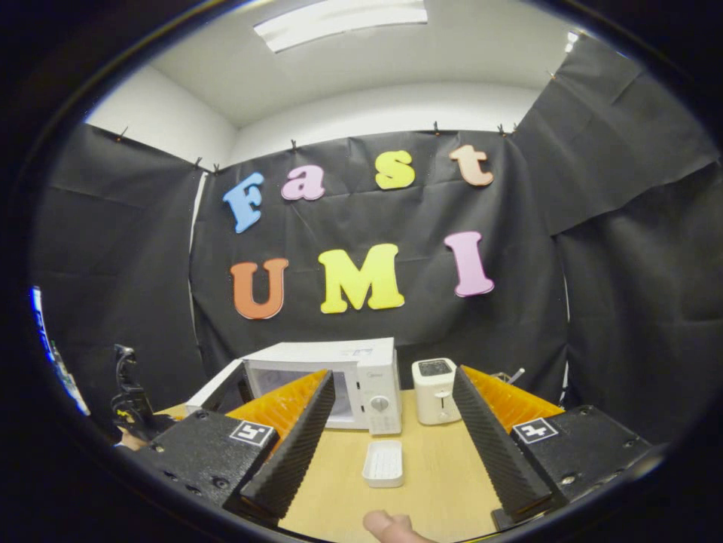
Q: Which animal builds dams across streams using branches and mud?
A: Beavers build dams across streams using branches and mud.
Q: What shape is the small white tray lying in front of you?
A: It is a rectangle with rounded corners.
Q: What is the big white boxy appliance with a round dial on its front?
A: A microwave oven
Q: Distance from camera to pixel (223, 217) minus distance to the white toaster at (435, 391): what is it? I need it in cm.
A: approximately 62.2 centimetres
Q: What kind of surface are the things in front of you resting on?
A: They are resting on a light wooden table.
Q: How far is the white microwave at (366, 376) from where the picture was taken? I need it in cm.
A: approximately 49.6 centimetres
